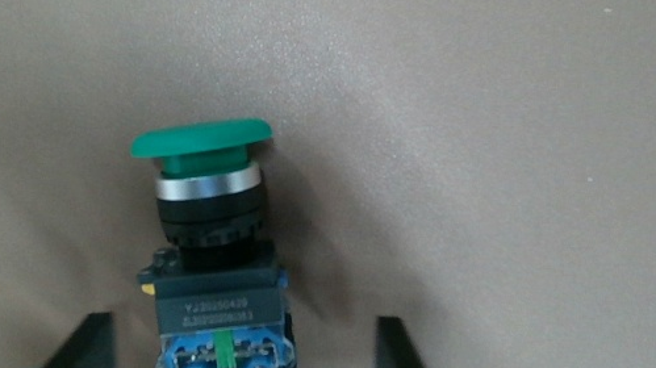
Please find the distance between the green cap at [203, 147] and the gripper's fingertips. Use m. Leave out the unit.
0.073
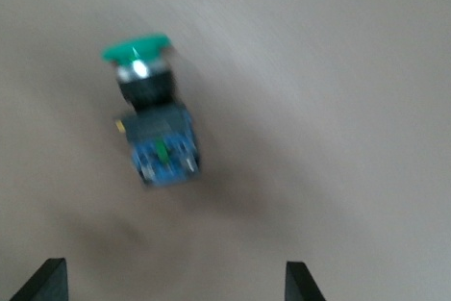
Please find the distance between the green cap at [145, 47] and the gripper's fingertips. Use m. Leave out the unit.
0.108
